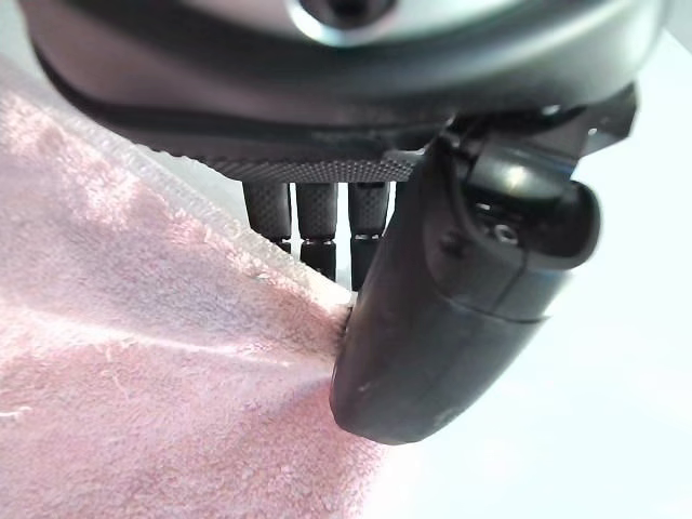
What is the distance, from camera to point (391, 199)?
0.121 m

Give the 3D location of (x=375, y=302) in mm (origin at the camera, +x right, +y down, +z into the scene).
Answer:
(6, 7, 75)

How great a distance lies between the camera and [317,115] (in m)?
0.050

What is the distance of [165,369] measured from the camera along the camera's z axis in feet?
0.369

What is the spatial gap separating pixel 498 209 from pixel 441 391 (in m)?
0.044

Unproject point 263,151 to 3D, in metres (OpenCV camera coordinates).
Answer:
(-0.016, -0.022, 0.060)

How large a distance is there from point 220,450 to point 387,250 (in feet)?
0.300

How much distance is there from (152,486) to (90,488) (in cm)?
1.7

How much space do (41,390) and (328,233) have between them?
0.346 ft

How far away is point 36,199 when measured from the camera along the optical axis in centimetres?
11.5

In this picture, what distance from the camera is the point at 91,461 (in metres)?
0.101

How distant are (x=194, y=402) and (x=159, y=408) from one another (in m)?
0.011

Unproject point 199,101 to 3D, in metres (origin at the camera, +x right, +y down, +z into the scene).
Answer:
(-0.023, -0.026, 0.050)

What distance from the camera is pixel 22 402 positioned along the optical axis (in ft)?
0.328

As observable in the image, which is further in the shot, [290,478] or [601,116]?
[290,478]

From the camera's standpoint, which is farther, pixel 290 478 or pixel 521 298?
pixel 290 478

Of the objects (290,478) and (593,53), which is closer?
(593,53)

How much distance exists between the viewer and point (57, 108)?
117mm

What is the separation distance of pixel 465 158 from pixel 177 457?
0.123m

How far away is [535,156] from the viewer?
5.5 cm

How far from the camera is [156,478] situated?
0.104 meters
